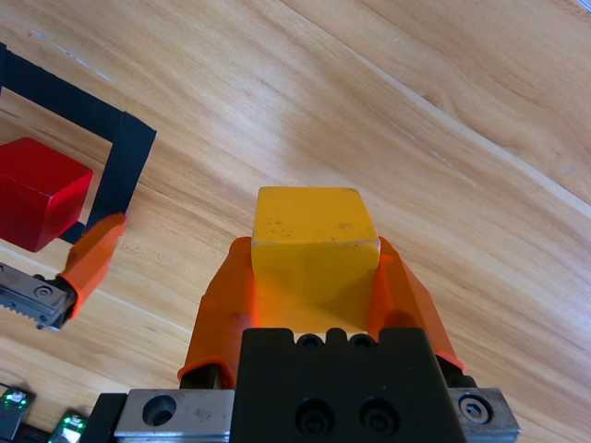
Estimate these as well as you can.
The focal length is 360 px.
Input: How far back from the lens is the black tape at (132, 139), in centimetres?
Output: 20
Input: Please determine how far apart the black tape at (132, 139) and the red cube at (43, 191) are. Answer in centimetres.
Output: 5
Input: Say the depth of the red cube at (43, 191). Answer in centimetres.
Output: 18
